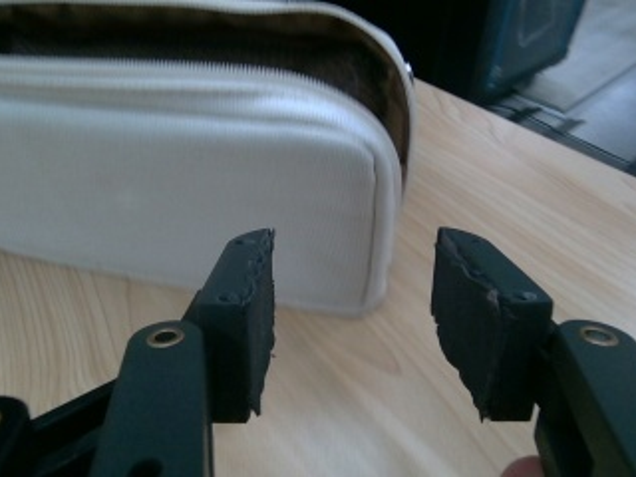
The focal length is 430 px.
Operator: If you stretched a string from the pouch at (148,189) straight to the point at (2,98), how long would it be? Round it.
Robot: ~5 cm
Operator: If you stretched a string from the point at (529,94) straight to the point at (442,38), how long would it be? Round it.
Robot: ~58 cm
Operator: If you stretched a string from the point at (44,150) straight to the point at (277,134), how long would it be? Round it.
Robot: ~9 cm
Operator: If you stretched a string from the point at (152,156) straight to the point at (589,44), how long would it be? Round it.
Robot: ~225 cm
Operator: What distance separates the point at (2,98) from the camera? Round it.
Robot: Approximately 14 cm.
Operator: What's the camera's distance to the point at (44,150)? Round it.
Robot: It's about 15 cm away.
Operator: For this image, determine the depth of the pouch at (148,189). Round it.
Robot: The depth is 16 cm.
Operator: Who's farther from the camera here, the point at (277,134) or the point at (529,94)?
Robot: That's the point at (529,94).
